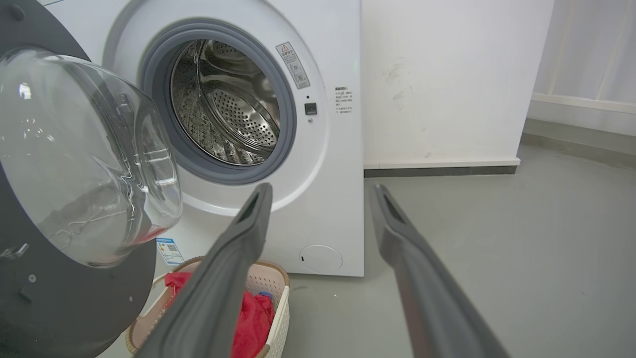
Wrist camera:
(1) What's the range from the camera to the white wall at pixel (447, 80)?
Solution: Maybe 90.7 cm.
